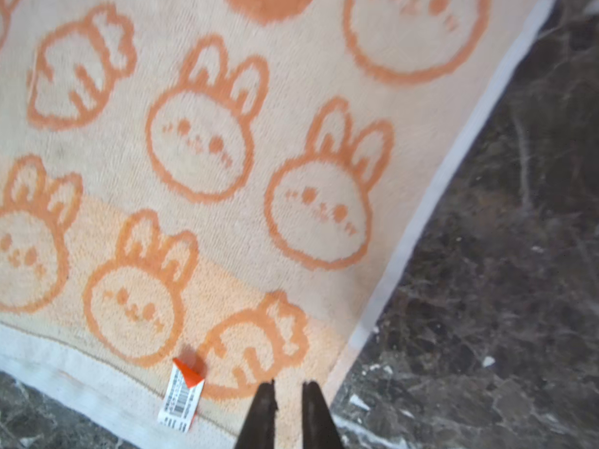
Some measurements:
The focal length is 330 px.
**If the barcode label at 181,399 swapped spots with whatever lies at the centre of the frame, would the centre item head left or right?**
left

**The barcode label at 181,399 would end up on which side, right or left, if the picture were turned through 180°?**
right

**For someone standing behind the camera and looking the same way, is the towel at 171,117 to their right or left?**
left

